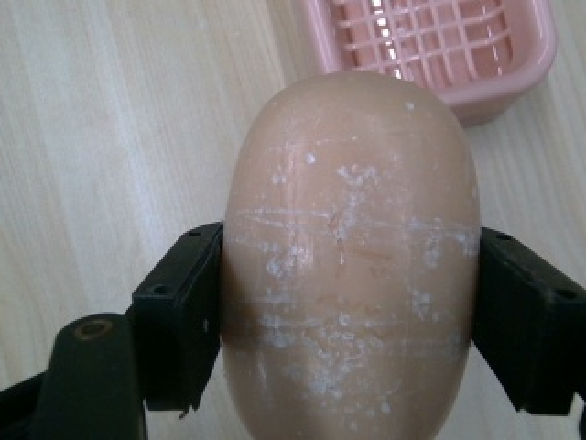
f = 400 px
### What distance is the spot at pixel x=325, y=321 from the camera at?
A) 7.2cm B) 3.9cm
A

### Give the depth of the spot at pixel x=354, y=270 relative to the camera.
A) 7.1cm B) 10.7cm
A

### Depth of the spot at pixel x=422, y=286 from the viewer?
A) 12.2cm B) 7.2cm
B

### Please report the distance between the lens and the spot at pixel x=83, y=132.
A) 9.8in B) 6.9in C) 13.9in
B

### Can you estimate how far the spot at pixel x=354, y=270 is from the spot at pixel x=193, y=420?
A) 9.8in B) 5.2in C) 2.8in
B

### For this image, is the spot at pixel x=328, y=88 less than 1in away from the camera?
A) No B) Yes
A

